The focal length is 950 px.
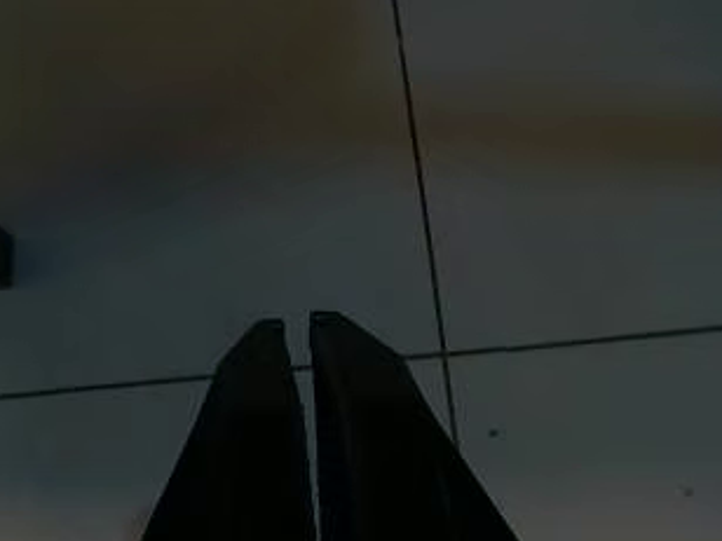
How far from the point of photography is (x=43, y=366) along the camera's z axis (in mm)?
678

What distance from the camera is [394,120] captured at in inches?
28.87

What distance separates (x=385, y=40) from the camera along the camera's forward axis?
2.454 feet

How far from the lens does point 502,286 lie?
70.5 centimetres

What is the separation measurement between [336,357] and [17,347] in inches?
25.23

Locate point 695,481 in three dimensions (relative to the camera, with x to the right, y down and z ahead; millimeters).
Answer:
(222, 142, 681)

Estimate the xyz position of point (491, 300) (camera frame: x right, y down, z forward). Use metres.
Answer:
(0.091, 0.021, 0.702)

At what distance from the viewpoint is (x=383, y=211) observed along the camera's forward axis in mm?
715

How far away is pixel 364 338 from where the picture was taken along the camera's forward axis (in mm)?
101

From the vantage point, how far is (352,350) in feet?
0.315

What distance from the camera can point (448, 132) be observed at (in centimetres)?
73.2

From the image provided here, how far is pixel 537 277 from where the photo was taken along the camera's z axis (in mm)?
708

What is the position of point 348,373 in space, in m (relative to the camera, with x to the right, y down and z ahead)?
(-0.001, 0.010, 0.090)
